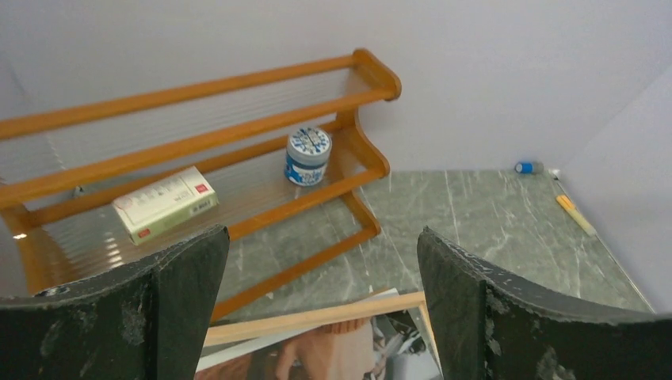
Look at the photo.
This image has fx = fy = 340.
Query: please estimate depth for the jar at (307,155)
Measure in millimeters.
Result: 483 millimetres
Query: What's the depth to the rack at (198,142)? Measure in millimeters.
Result: 357 millimetres
Query: How much more remote from the camera is the small box at (165,203) than the spot at pixel (176,326)? Measure in millimeters.
Result: 323 millimetres
Query: how much further is the spot at pixel (494,38) than the spot at pixel (490,275) from the cam
Measure in millimeters.
Result: 503 millimetres
Query: What depth would a depth sensor at the camera report for the spot at pixel (508,70)? Measure in millimeters.
Result: 655 millimetres
Query: i need the depth for the spot at pixel (42,33)
Measure in millimeters.
Result: 456 millimetres
Query: Please report the distance between the lens and the spot at pixel (79,332). Measure in millimeters.
Result: 63 millimetres
